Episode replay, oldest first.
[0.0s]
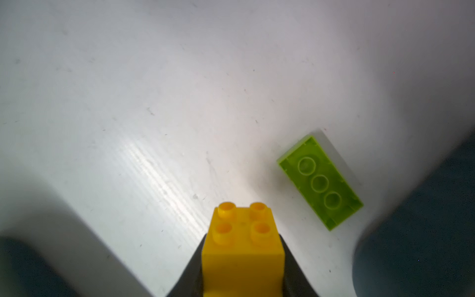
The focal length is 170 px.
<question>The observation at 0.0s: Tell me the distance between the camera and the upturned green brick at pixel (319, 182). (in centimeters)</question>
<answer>12.6 centimetres</answer>
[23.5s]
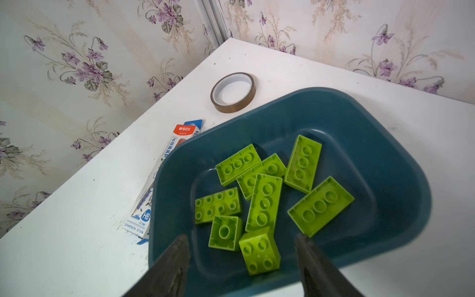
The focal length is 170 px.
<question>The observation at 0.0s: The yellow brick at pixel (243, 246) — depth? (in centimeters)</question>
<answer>6.5 centimetres</answer>
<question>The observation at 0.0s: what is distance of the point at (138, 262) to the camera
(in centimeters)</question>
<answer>15.2 centimetres</answer>
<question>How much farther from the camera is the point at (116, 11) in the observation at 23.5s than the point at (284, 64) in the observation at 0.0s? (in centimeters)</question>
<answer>22.2 centimetres</answer>
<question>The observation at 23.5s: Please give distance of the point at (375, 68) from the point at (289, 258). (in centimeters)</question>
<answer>32.5 centimetres</answer>
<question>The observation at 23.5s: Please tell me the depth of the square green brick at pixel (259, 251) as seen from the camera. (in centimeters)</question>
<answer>16.1 centimetres</answer>
